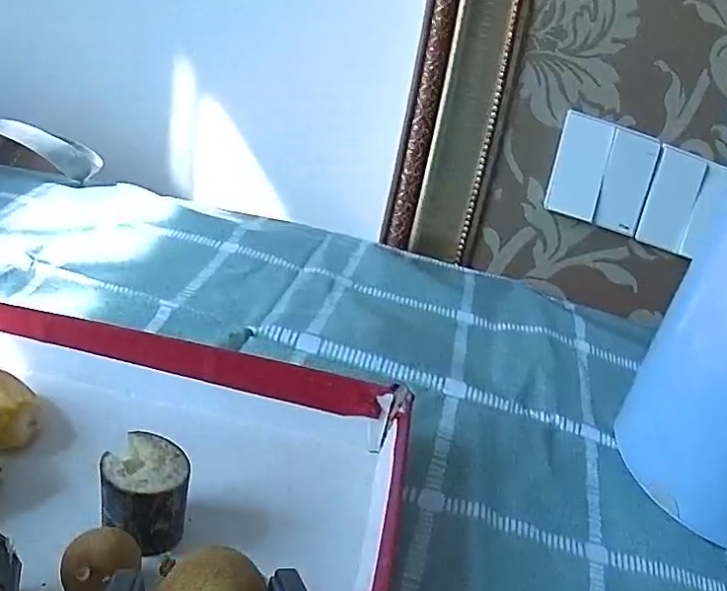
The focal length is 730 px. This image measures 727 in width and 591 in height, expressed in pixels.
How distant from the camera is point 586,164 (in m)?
0.61

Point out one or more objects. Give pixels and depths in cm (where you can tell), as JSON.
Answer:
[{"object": "small brown fruit", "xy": [99, 564]}, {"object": "red-rimmed shallow box", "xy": [395, 485], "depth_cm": 29.3}]

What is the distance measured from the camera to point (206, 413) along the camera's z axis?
1.140 ft

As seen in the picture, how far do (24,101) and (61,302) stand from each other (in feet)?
1.49

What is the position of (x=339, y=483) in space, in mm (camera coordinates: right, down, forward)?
(-10, 85, 328)

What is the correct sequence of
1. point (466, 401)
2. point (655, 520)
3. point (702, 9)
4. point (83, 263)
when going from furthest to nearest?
point (702, 9) → point (83, 263) → point (466, 401) → point (655, 520)

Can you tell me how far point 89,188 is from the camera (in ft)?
1.98

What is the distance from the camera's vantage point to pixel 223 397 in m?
0.35

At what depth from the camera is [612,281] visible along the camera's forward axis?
653 mm

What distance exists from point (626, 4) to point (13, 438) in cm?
55.9

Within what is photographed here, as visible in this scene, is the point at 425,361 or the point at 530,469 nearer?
the point at 530,469

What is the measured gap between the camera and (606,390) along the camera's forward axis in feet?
1.57

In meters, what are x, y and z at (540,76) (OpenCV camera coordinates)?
(0.154, -0.186, 0.598)

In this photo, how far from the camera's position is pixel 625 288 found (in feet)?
2.14

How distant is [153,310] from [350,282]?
154mm

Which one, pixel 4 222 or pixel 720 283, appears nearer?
pixel 720 283

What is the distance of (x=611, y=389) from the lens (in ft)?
1.58

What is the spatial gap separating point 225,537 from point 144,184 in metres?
0.58
